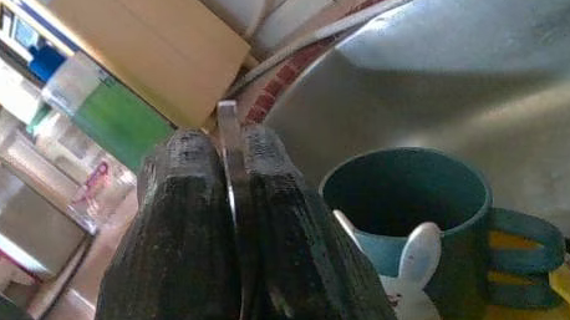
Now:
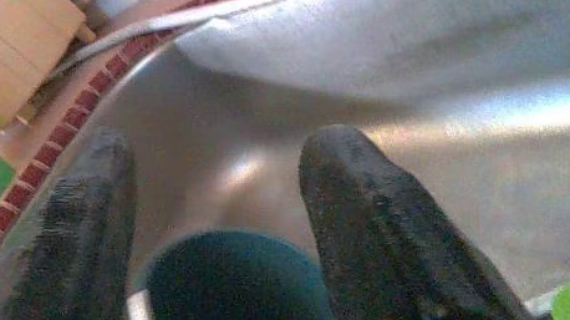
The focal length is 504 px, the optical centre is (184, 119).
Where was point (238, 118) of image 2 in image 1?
[396, 109]
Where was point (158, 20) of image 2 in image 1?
[322, 30]
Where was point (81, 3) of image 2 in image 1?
[247, 37]
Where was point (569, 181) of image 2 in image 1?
out of view
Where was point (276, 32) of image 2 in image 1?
[427, 22]
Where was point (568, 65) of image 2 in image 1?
out of view
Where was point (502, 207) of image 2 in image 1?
out of view
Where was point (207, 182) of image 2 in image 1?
hidden
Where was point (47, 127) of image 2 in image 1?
hidden
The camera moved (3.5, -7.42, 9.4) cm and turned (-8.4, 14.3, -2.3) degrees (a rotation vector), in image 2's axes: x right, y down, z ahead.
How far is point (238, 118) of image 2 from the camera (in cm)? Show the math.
In image 1: (396, 109)
Lens distortion: small
Without the rotation = (396, 109) rotated by (8.4, -14.3, 2.3) degrees = (263, 43)
Parallax in y = 43 - 118 = -75 px
Pixels from centre = 43 - 119 = -76 px
Depth = (focal length * move down - pixels from centre * move ahead) / parallax = (504 * (-7.42) - (-76) * 9.4) / (-75) = (-3739.68 - (-714.4)) / (-75) = -3025.28 / (-75) = 40.3 cm
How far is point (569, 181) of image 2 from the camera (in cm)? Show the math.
In image 1: out of view, so can't triangulate
Depth ≈ 24.7 cm
